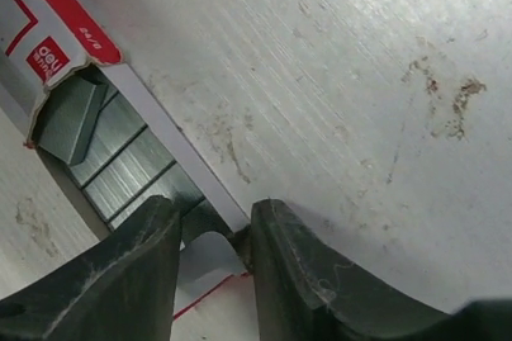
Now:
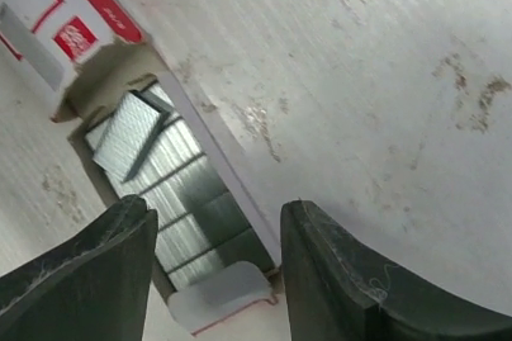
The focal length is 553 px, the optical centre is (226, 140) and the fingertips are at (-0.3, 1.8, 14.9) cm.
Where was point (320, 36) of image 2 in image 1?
[281, 47]
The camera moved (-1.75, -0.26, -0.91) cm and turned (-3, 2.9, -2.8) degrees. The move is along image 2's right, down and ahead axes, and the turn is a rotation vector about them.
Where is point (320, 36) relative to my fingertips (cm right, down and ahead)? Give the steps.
Match in image 1: (281, 47)
Lens distortion: small
Without the rotation = (281, 47) rotated by (3, -2.9, 2.8) degrees = (258, 20)
Disparity in x = 258 - 320 = -62 px
Pixels from centre = 258 - 226 = 32 px
Depth = (focal length · move right - pixels from centre · move ahead) / disparity = (553 · (-1.75) - 32 · (-0.91)) / (-62) = (-967.75 - (-29.12)) / (-62) = -938.63 / (-62) = 15.1 cm
Right of the camera = (x - centre x) · depth / focal length = (320 - 226) · 15.1 / 553 = 2.6 cm
Down from the camera = (y - centre y) · depth / focal length = (36 - 140) · 15.1 / 553 = -2.8 cm
From the fingertips = (right, down, depth) - fingertips = (2.6, -2.8, 15.1) - (-0.3, 1.8, 14.9) = (2.9, -4.6, 0.2) cm
Between the fingers? no
